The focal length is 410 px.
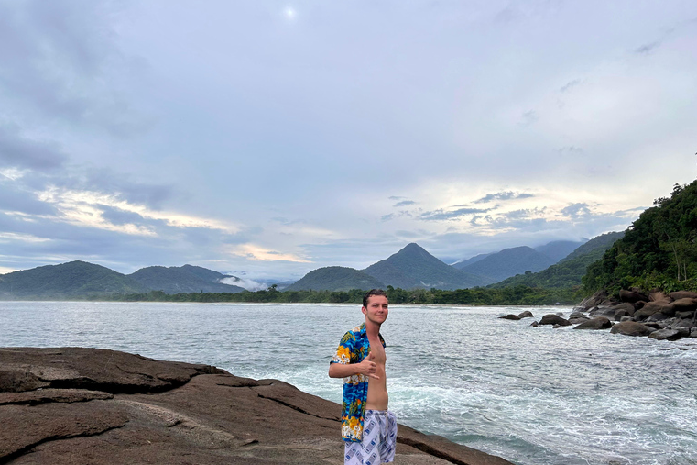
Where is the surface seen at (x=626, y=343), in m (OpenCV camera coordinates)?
(20.44, 8.19, 30.01)

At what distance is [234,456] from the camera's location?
5.85 m

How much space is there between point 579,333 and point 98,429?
1698 inches

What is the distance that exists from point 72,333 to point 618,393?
156 ft

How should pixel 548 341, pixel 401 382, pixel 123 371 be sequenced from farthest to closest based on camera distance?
1. pixel 548 341
2. pixel 401 382
3. pixel 123 371

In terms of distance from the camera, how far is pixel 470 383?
17244 mm

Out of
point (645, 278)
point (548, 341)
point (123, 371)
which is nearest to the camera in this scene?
point (123, 371)

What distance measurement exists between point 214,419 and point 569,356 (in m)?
23.8

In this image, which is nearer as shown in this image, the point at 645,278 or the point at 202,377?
the point at 202,377

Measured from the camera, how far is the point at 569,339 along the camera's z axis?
34.1 metres

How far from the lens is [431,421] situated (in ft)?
39.2

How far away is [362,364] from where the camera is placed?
3750 millimetres

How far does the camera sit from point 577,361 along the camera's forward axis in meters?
22.6

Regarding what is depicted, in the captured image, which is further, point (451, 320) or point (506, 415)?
point (451, 320)

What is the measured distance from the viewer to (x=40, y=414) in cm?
565

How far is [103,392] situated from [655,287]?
65.6 metres

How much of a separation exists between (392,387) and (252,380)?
6703 mm

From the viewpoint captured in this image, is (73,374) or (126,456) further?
(73,374)

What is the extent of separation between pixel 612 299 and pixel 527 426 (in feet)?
221

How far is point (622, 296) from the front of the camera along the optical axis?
176ft

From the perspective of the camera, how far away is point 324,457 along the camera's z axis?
6.29 meters

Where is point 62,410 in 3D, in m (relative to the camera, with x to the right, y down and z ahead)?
(-4.22, 2.63, 6.01)

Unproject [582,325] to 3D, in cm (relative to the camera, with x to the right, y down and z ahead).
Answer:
(2500, 990, 4345)
